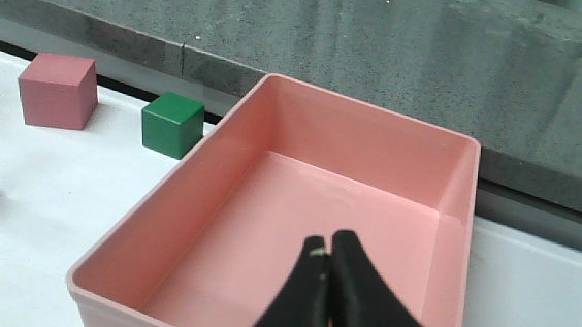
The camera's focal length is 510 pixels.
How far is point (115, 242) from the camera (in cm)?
34.4
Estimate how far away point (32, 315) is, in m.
0.391
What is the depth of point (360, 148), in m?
0.563
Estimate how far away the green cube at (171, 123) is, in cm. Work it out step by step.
Actual span ~ 6.6 cm
Endpoints: (162, 152), (180, 96)
Span in pixels = sqrt((180 - 162)**2 + (152 - 96)**2) = 59 px
Distance from the camera = focal length * actual span / span in pixels = 510 * 6.6 / 59 = 57.1 cm
